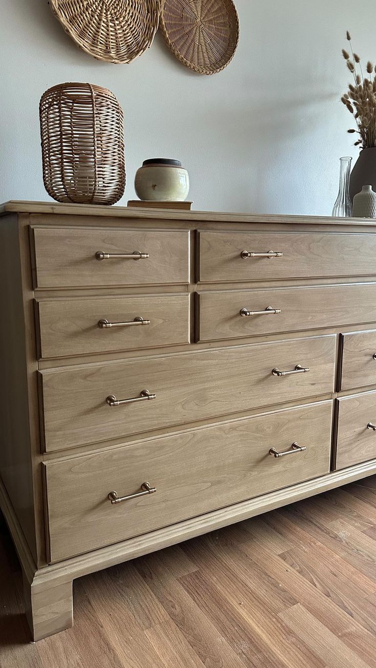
What's the biggest dimension of the clear glass bottle vase at 343,190?
(A) 12 cm (B) 18 cm
(B)
Depth of the wide bottom drawer at 182,475 from the viewer?
(A) 150 cm (B) 70 cm
(A)
what is distance of the drawer front panel at 180,387 to the camera
(A) 147 cm (B) 75 cm
(A)
